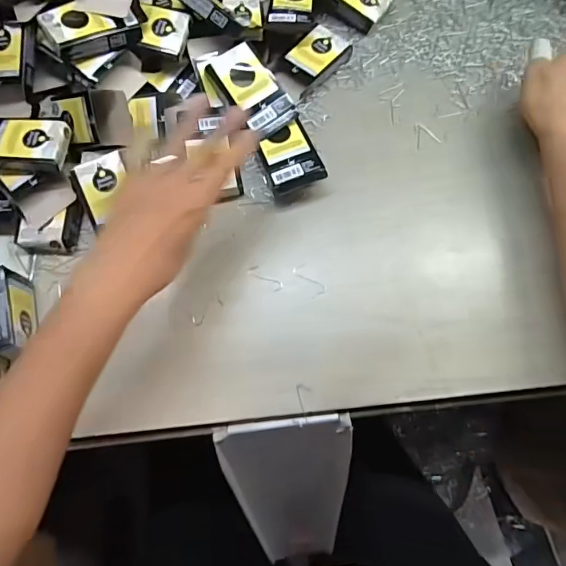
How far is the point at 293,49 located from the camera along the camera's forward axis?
1.615ft

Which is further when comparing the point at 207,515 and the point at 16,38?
the point at 207,515

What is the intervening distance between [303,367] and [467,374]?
13.7cm

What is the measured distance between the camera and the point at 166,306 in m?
0.42

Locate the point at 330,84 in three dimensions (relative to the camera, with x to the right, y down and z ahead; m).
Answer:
(0.054, -0.229, 0.500)

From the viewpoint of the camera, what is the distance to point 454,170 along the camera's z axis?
1.527ft

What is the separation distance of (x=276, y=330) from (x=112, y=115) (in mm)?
264

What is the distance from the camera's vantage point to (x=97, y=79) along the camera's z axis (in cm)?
42.7

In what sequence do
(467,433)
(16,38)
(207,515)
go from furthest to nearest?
(467,433), (207,515), (16,38)

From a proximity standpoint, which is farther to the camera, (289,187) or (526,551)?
(526,551)

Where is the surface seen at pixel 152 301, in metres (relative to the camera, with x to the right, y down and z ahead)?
(-0.121, 0.014, 0.421)

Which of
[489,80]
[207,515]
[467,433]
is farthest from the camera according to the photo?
[467,433]

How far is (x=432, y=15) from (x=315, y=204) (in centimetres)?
29.3

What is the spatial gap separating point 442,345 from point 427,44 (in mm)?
347

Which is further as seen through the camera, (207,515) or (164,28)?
(207,515)

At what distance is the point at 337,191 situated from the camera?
1.533 feet

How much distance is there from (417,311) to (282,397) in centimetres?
14.4

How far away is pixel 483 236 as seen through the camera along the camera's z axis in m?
0.44

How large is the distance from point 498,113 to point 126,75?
0.40 meters

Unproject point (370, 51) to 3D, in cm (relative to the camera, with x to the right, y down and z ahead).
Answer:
(10.3, -27.4, 51.2)

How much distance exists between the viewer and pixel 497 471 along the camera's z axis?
109.9cm

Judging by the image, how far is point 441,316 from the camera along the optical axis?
430 millimetres

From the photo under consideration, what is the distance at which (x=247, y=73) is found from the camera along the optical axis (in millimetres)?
448
